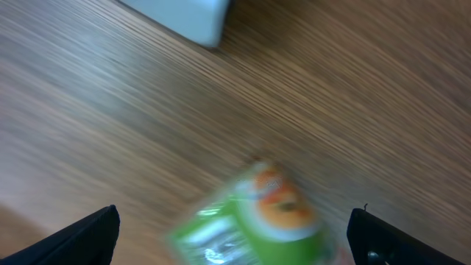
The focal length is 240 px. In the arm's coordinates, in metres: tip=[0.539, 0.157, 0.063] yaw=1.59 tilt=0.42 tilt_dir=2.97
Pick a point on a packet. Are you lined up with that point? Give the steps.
Packet: at (257, 227)
Where the gripper would land: (225, 181)
Error right in the image ≈ 0.021 m
Error up in the image ≈ -0.029 m
Image right, in the arm's axes = (cos(yaw), sin(yaw)) = (cos(1.59), sin(1.59)) = (-0.019, 1.000)
Image up, in the arm's axes = (-sin(yaw), cos(yaw)) = (-1.000, -0.019)
Move = error right * image right + error up * image up = 0.021 * (-0.019, 1.000) + (-0.029) * (-1.000, -0.019) = (0.029, 0.022) m
New position = tip + move = (0.539, 0.157) + (0.029, 0.022) = (0.568, 0.179) m
Length of the move = sqrt(0.029^2 + 0.022^2) = 0.036 m
Lined up (within 0.02 m)? 0.036 >= 0.02, so no
